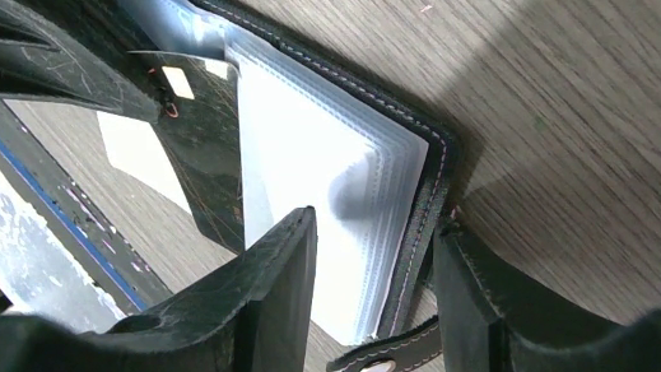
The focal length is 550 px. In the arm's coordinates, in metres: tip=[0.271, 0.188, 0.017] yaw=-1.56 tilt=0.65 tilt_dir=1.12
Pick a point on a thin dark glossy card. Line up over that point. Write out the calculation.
Thin dark glossy card: at (208, 143)
Where the gripper would land: (373, 223)
Offset right in the image ≈ -0.064 m
Offset up in the image ≈ 0.003 m
Image right, in the arm's axes = (cos(yaw), sin(yaw)) = (cos(-1.56), sin(-1.56)) = (0.011, -1.000)
Image up, in the arm's axes = (-sin(yaw), cos(yaw)) = (1.000, 0.011)
Move = offset right × image right + offset up × image up = -0.064 × (0.011, -1.000) + 0.003 × (1.000, 0.011) = (0.002, 0.064) m
Target = tip + move = (0.271, 0.188) + (0.002, 0.064) = (0.273, 0.252) m
Distance to move = √(0.002² + 0.064²) = 0.064 m
Lined up already (within 0.02 m)? 0.064 ≥ 0.02, so no
